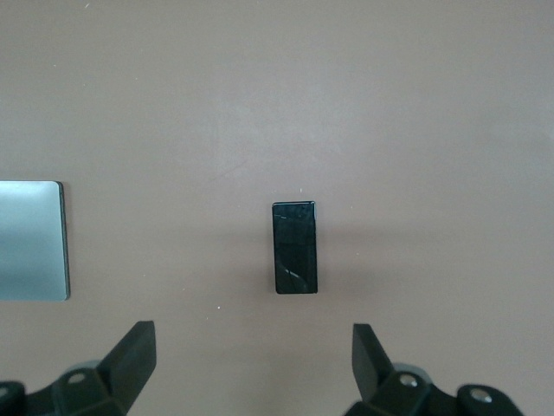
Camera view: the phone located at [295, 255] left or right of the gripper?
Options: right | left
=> right
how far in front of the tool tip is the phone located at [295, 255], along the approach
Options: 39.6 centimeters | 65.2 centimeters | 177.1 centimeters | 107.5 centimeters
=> 39.6 centimeters
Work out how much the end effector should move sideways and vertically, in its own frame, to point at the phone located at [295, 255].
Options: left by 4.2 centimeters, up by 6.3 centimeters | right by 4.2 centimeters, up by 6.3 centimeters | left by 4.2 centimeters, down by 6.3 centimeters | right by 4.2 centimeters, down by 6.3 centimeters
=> right by 4.2 centimeters, down by 6.3 centimeters
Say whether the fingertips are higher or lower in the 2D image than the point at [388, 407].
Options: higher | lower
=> higher
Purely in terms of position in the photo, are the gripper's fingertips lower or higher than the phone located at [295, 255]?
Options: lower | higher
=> lower
